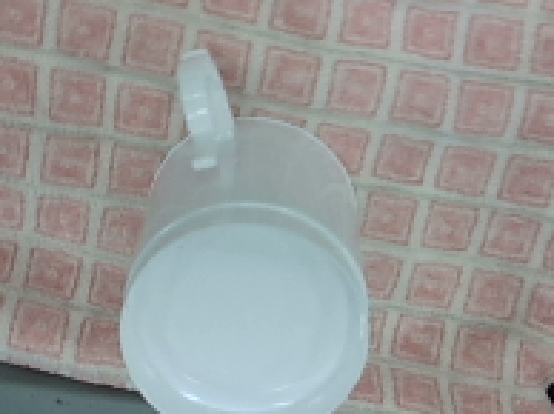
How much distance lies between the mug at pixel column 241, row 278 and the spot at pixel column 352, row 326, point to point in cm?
Roughly 3.3 cm.

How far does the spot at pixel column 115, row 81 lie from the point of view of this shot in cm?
The depth is 28.5 cm.

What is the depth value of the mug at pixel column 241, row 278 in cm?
Around 22.7 cm.

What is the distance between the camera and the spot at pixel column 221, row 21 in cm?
Close to 27.7 cm.

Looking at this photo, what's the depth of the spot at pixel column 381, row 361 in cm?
Around 32.2 cm.

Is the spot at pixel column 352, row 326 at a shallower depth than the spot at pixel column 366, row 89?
Yes.

